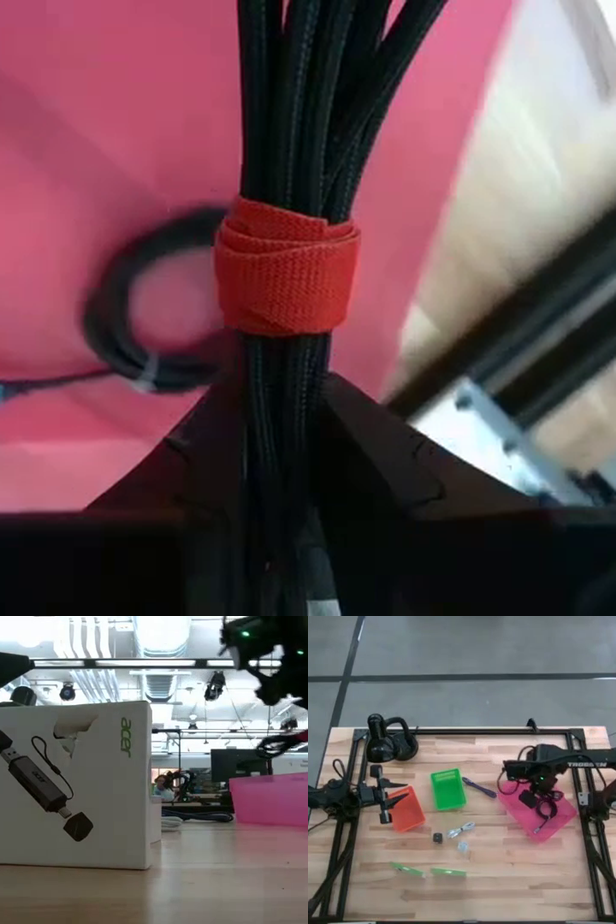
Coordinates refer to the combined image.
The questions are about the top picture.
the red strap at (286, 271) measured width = 21 mm
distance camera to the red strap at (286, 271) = 80 mm
